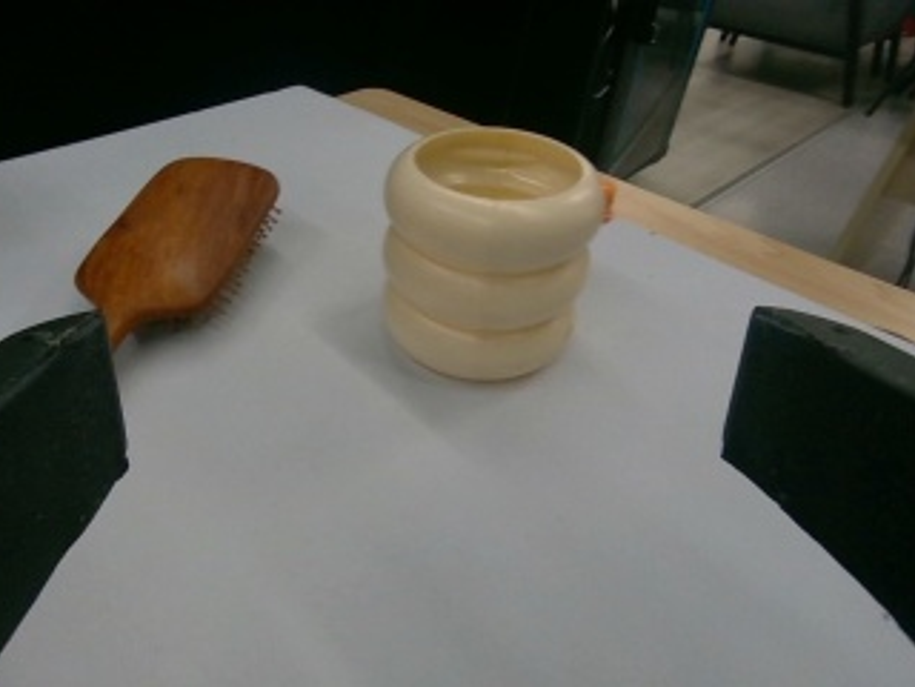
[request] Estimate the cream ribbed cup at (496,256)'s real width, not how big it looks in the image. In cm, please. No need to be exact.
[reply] It measures about 10 centimetres.
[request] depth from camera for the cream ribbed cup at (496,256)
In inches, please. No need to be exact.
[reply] 11 inches or so.
